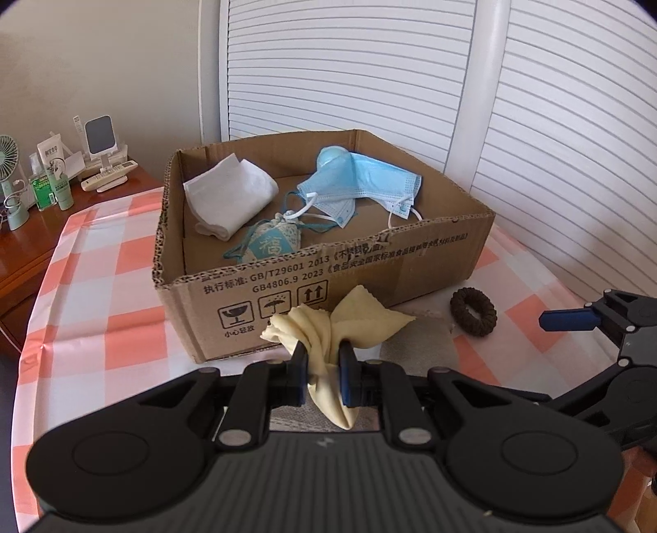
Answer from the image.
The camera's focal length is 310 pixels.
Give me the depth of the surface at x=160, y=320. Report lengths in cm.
The camera is 22.1 cm from the surface at x=160, y=320.
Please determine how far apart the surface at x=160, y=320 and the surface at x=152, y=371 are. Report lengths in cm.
It's about 4.8 cm.
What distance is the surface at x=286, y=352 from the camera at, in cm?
20.8 cm, roughly.
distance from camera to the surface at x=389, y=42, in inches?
Its depth is about 16.7 in.
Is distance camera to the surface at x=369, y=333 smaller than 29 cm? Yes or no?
yes
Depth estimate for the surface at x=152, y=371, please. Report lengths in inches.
It's roughly 7.4 in from the lens.
